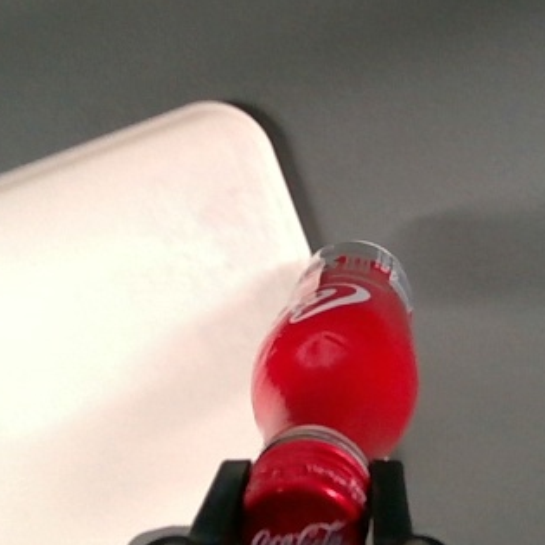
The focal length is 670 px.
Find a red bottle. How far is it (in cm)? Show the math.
Position in the image: (333, 383)
Edge pixels: (255, 410), (407, 421)
Size in the image = sqrt((407 - 255)**2 + (421 - 410)**2) = 152 px
Real size ~ 4.5 cm
Distance = focal length * real size / size in the image = 670 * 4.5 / 152 = 19.8 cm
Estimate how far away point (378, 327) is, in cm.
20.1
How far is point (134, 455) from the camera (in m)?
0.415
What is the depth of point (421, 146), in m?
0.363
